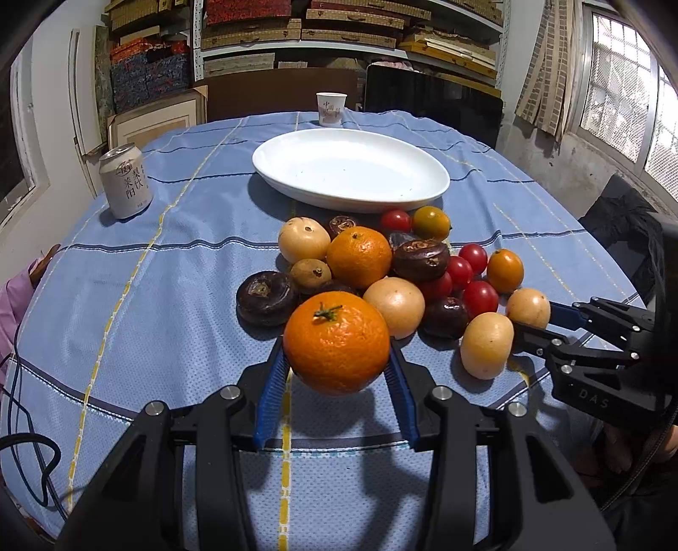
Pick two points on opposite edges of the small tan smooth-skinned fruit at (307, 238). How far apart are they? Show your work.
Physical span ≈ 4.0 cm
Edge pixels: (278, 243), (328, 235)
Apparent span = √((328 − 278)² + (243 − 235)²) = 51 px
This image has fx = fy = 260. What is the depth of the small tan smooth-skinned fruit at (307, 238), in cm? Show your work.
Distance from the camera = focal length × physical span / apparent span = 260 × 4.0 / 51 = 20.4 cm
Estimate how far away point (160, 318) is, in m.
0.162
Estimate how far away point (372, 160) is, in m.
0.373
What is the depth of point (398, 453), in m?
0.113
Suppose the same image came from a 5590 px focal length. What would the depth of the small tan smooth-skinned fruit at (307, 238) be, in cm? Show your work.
Distance from the camera = focal length × physical span / apparent span = 5590 × 4.0 / 51 = 438.4 cm
